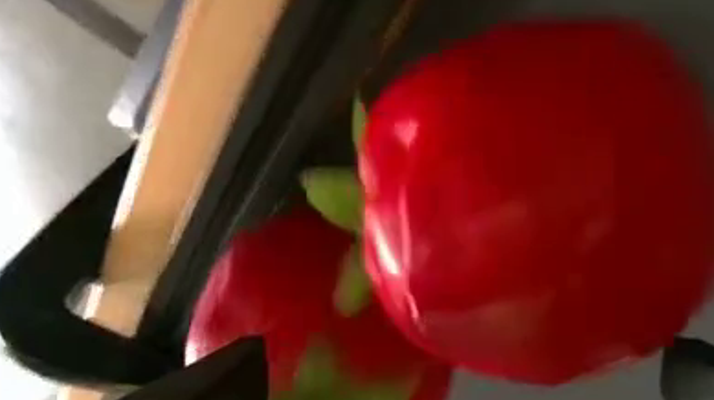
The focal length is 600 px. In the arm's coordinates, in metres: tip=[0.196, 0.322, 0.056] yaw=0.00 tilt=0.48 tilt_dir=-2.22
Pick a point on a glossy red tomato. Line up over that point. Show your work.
Glossy red tomato: at (546, 169)
Spot straight below the gripper: (525, 176)
Gap right in the picture ≈ 0.008 m
Gap up in the picture ≈ 0.034 m
Picture right, in the arm's axes = (cos(yaw), sin(yaw)) = (cos(0.00), sin(0.00)) = (1.000, 0.000)
Picture up, in the arm's axes = (-sin(yaw), cos(yaw)) = (0.000, 1.000)
Move = gap right × picture right + gap up × picture up = 0.008 × (1.000, 0.000) + 0.034 × (0.000, 1.000) = (0.008, 0.034) m
Goal = tip + move = (0.196, 0.322) + (0.008, 0.034) = (0.204, 0.356) m
Distance to move = √(0.008² + 0.034²) = 0.035 m
Lined up before the move (within 0.02 m)? 0.035 ≥ 0.02, so no
